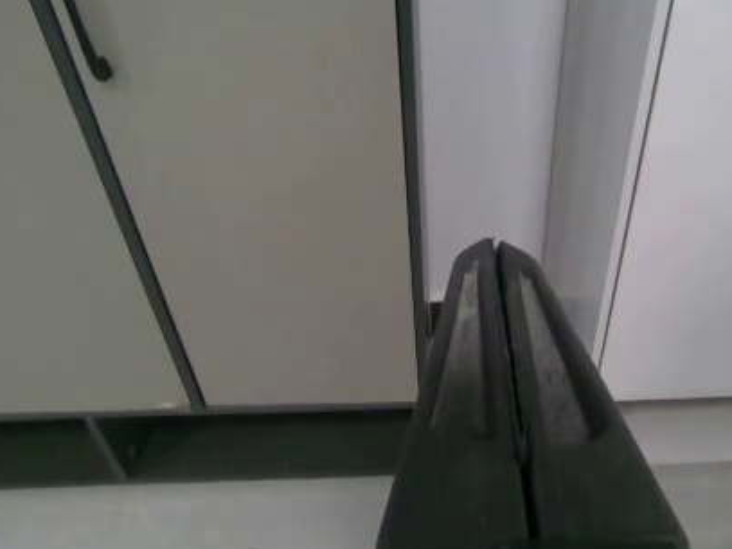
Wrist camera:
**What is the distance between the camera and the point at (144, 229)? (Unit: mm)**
607 mm

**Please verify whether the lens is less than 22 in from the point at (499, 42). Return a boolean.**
False

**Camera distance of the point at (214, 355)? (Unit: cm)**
70.7 cm

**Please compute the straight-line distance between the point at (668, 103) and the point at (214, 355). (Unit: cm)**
54.9 cm

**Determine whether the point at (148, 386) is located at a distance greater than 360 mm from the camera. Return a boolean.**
True

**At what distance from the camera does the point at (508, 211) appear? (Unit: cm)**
91.4 cm

